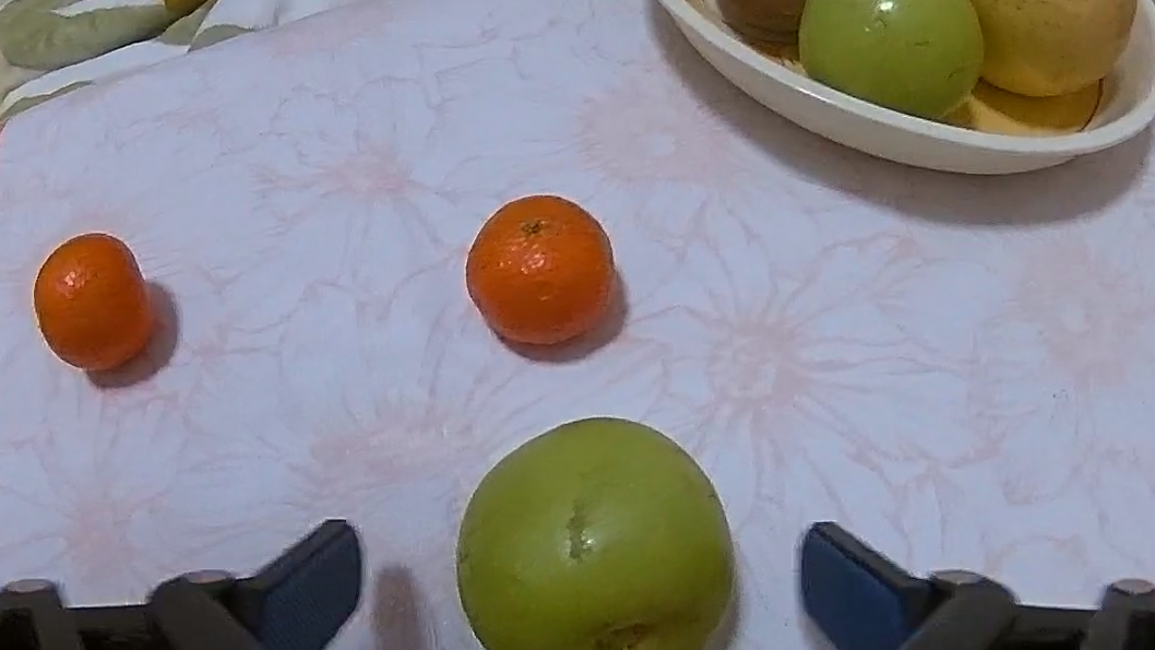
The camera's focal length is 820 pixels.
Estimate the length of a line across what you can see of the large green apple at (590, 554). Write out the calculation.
Actual size ≈ 4.7 cm
Edge pixels: (457, 575), (729, 534)
Apparent size = sqrt((729 - 457)^2 + (575 - 534)^2) = 275 px
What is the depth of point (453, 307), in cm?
21.4
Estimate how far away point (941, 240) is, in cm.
22.0
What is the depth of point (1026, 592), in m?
0.17
